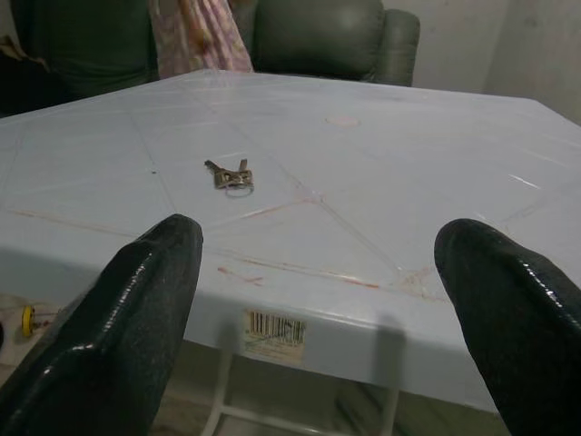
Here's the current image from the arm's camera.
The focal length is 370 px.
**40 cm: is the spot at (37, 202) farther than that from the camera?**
No.

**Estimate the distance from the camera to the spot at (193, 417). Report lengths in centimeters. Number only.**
93.1

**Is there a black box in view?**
No.

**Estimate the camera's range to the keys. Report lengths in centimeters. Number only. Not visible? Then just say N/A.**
30.8

